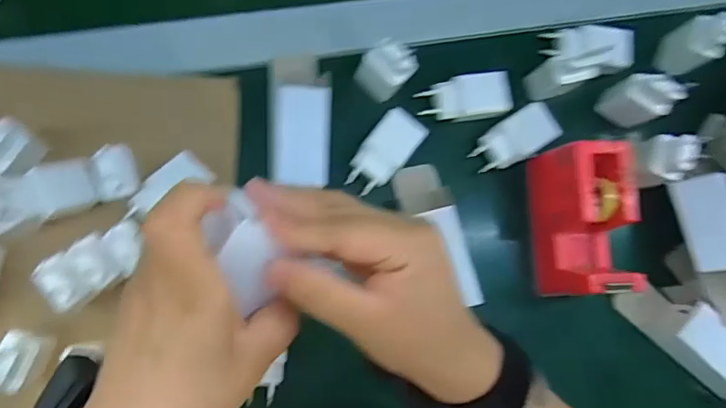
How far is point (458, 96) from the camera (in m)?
0.478
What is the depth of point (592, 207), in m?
0.434
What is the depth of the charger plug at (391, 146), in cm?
47.5
